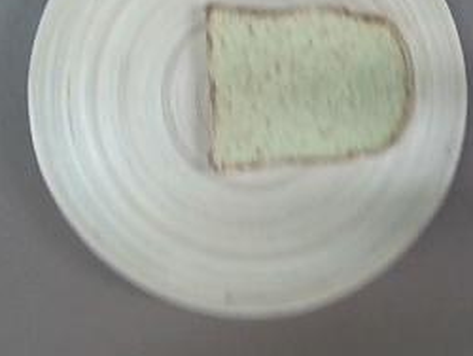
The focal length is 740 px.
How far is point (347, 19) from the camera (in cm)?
53.6
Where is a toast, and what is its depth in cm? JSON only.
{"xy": [305, 84], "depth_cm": 53.7}
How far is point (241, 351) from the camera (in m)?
0.581
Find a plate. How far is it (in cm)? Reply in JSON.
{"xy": [122, 161], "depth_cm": 52.5}
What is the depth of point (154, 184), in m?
0.532
